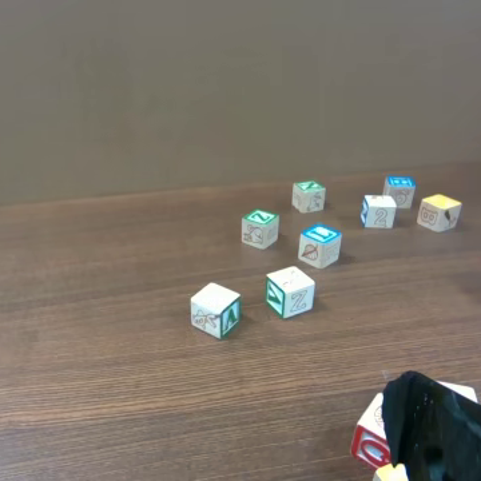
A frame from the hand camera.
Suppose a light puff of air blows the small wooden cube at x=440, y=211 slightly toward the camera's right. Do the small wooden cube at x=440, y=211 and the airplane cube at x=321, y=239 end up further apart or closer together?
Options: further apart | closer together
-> further apart
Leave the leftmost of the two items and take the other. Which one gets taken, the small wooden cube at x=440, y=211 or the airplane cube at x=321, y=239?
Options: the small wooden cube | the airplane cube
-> the small wooden cube
